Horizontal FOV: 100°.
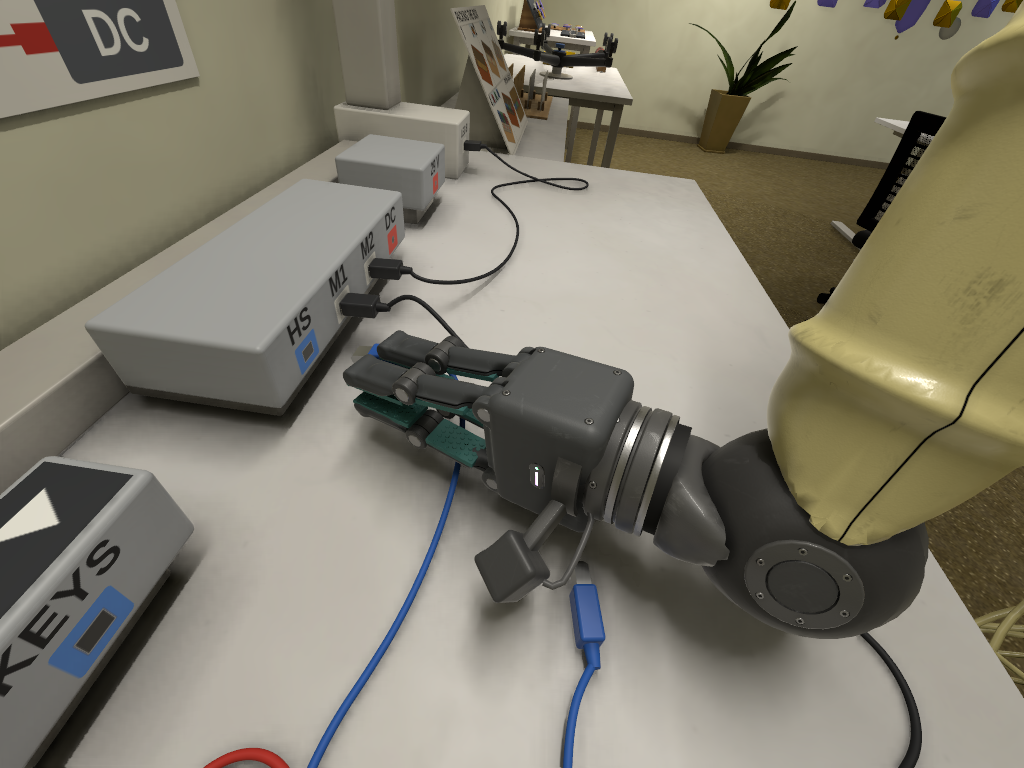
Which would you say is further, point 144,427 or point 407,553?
point 144,427

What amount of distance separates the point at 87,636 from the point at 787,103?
19.186ft

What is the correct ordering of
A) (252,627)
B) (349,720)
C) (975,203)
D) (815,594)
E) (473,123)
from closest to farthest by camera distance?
1. (975,203)
2. (815,594)
3. (349,720)
4. (252,627)
5. (473,123)

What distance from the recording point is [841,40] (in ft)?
12.968

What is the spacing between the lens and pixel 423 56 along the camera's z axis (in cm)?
123.8

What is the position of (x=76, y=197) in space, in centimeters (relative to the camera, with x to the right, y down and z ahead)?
(-38.7, -16.6, 38.2)

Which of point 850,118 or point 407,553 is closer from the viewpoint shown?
point 407,553

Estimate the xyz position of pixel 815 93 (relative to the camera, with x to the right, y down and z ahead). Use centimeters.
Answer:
(298.9, -286.1, 423.0)

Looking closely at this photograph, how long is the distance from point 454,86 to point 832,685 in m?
1.952

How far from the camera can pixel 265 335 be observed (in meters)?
0.263

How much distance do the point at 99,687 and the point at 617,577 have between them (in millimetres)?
255

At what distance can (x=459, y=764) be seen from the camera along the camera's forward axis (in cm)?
18.5

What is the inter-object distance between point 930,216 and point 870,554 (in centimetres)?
11.1

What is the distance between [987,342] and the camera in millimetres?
119

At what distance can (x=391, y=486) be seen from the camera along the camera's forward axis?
282mm

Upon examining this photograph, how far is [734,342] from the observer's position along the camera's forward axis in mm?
444

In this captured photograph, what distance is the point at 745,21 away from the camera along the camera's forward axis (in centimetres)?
394.0

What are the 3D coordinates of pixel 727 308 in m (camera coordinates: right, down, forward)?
(0.248, -0.087, 0.494)

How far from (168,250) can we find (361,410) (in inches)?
11.30

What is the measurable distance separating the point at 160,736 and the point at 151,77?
1.842ft

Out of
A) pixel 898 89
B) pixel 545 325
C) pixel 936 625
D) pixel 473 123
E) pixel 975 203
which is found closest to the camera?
pixel 975 203

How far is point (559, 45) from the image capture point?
6.767 feet

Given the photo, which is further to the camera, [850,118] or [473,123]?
[850,118]
